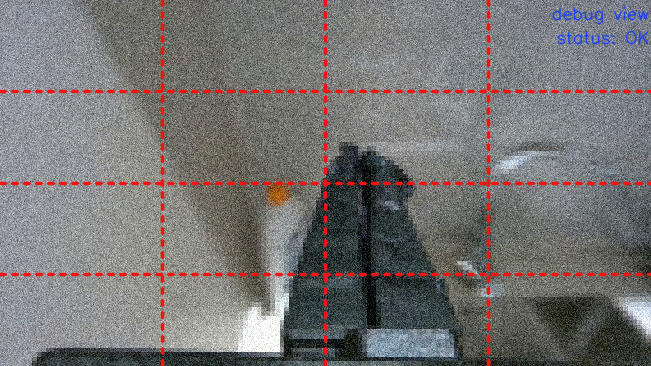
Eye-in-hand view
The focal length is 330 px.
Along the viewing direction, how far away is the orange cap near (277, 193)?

roughly 47.8 centimetres

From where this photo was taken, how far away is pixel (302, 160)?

roughly 59.2 centimetres

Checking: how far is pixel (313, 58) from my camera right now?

roughly 49.7 centimetres

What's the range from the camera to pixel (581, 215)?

roughly 67.6 centimetres

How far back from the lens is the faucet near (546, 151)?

roughly 46.6 centimetres

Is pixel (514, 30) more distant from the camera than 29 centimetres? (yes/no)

yes

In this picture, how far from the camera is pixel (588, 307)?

roughly 63.1 centimetres

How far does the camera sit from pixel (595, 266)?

roughly 66.1 centimetres

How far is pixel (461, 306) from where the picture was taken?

roughly 62.6 centimetres

